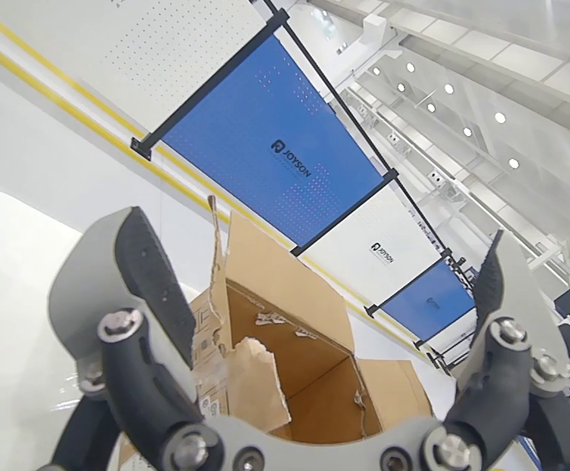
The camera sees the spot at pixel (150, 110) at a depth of 2.09 m.
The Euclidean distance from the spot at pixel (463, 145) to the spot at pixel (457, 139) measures 0.23 m.
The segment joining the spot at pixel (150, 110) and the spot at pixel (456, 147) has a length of 8.19 m.
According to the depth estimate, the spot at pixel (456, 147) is 8.33 m from the camera.
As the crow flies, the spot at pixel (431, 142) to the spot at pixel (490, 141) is 1.40 m.
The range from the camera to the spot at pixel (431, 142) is 8.46 m.
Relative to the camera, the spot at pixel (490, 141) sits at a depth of 7.91 m.
